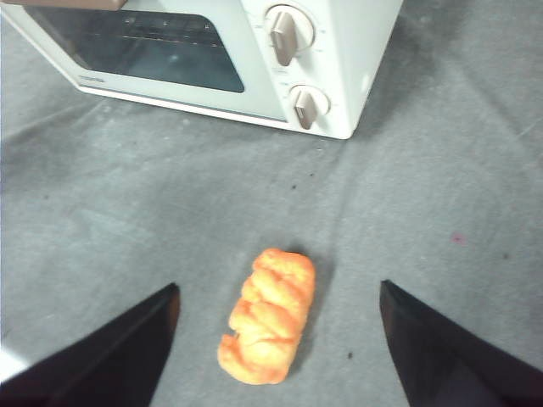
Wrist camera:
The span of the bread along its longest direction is 105 mm.
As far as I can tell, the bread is 292 mm from the camera.
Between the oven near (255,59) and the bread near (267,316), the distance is 205 mm.
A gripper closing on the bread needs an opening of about 58 mm.
